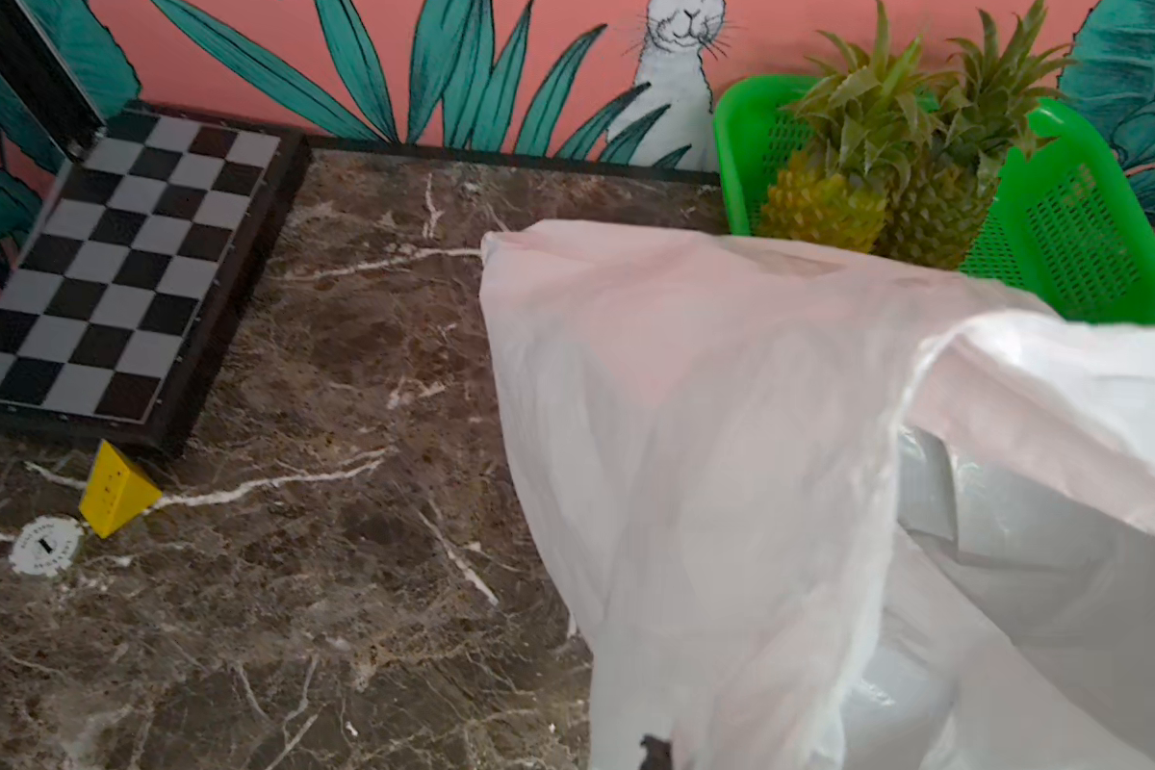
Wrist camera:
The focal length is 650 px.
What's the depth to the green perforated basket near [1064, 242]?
That's 24.2 inches.
